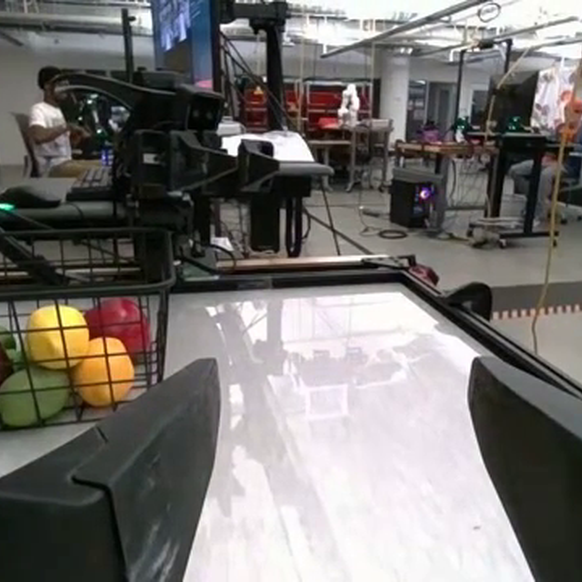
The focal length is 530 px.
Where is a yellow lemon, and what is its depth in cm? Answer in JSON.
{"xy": [57, 330], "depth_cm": 40.2}
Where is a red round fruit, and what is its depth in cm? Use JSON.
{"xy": [115, 320], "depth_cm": 49.5}
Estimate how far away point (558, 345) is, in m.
2.545
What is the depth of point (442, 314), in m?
0.689
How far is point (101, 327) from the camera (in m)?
0.467
